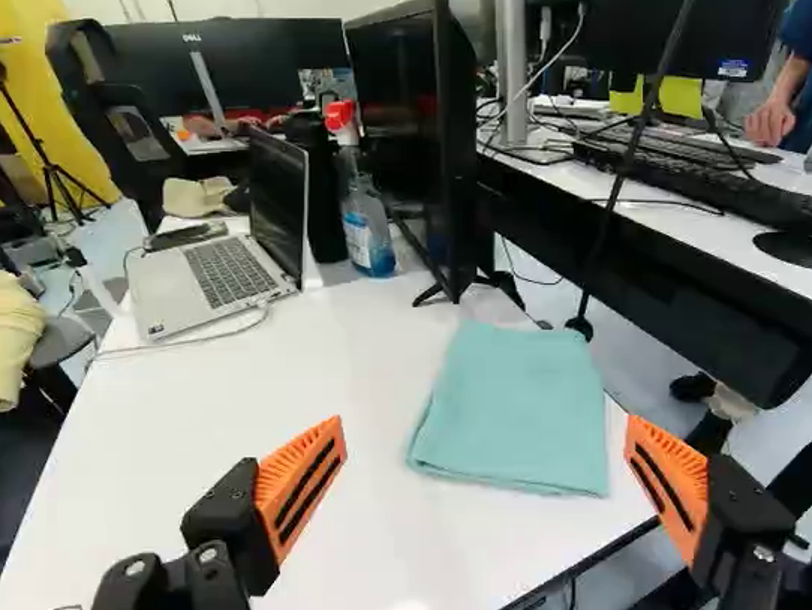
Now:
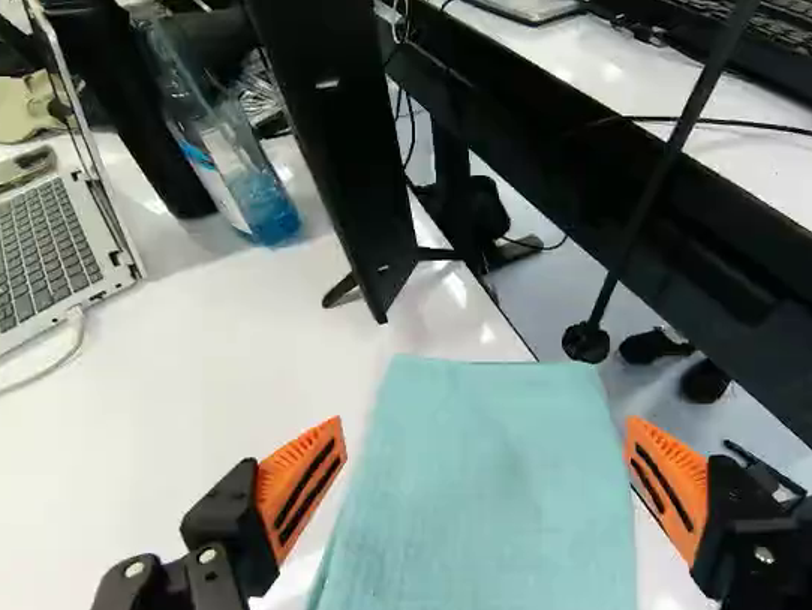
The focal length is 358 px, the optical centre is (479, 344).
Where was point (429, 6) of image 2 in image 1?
[485, 156]
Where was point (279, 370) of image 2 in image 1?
[390, 333]
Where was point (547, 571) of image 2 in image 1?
[553, 415]
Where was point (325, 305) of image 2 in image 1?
[414, 305]
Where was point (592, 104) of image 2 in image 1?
[572, 195]
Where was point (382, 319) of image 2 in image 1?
[456, 301]
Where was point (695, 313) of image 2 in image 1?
[642, 307]
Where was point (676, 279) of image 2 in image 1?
[629, 288]
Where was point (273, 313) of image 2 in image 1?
[383, 308]
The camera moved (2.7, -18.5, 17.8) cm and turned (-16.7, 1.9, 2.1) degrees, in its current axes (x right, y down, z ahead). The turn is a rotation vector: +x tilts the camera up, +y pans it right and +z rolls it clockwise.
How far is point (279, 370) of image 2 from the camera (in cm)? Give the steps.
Match in image 1: (390, 333)
Lens distortion: small
Without the rotation = (390, 333) rotated by (16.7, -1.9, -2.1) degrees = (370, 228)
Disparity in y = 228 - 370 = -142 px
Pixels from centre = 228 - 344 = -116 px
Depth = (focal length × move down - pixels from centre × move ahead) / disparity = (358 × (-18.5) - (-116) × 17.8) / (-142) = (-6623 - (-2064.8)) / (-142) = -4558.2 / (-142) = 32.1 cm
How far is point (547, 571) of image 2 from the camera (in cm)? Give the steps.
Match in image 1: (553, 415)
Lens distortion: small
Without the rotation = (553, 415) rotated by (16.7, -1.9, -2.1) degrees = (540, 307)
Disparity in y = 307 - 571 = -264 px
Pixels from centre = 307 - 344 = -37 px
Depth = (focal length × move down - pixels from centre × move ahead) / disparity = (358 × (-18.5) - (-37) × 17.8) / (-264) = (-6623 - (-658.6)) / (-264) = -5964.4 / (-264) = 22.6 cm
